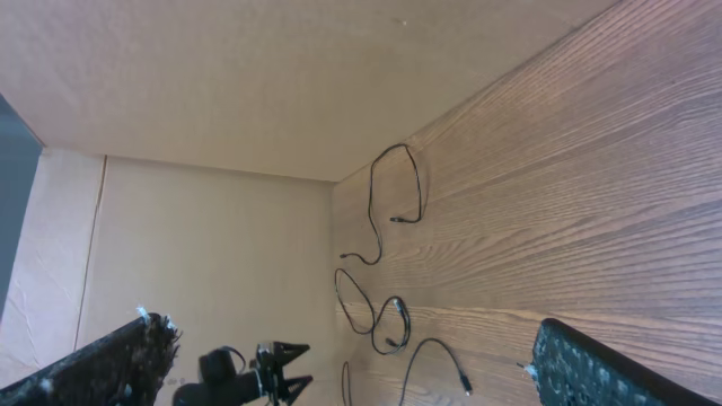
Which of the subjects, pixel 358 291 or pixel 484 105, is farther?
pixel 358 291

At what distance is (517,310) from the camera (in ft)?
1.816

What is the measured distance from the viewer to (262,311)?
1.067m

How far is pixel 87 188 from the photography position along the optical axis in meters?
0.937

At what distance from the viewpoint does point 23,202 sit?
0.875 m

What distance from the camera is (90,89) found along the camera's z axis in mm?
631

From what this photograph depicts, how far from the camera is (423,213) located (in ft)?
2.560

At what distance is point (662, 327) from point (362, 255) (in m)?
0.706

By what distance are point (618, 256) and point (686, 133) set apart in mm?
150

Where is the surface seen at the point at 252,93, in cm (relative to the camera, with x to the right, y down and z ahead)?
(-18.9, -19.4, 65.4)

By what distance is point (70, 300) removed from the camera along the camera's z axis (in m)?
0.874

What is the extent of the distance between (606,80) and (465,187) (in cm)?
27.5

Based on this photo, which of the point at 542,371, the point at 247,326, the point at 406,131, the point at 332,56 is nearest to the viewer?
the point at 542,371

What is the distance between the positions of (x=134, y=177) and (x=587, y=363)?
1131 millimetres

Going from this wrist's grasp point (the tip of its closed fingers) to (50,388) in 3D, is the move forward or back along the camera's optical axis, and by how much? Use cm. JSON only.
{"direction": "back", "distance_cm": 3.5}

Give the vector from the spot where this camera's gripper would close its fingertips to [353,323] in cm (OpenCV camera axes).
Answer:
(-1.1, 31.2, 94.7)

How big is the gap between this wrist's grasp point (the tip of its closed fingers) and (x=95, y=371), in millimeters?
56

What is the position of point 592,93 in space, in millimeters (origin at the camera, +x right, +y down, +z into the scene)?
(306, -141, 473)

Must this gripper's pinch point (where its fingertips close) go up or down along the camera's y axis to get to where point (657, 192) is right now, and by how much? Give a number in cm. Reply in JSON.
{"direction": "up", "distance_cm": 4.5}

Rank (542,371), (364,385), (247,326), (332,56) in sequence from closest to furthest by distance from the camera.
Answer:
(542,371) < (332,56) < (364,385) < (247,326)

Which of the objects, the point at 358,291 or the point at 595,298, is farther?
the point at 358,291

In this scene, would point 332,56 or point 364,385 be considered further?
point 364,385

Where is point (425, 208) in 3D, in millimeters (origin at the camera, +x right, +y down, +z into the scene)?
(144, 14, 777)

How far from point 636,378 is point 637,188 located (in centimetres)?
44.9

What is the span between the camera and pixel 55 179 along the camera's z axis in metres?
0.910

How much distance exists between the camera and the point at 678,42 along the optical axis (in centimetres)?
39.5

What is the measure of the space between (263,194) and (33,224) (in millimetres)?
562
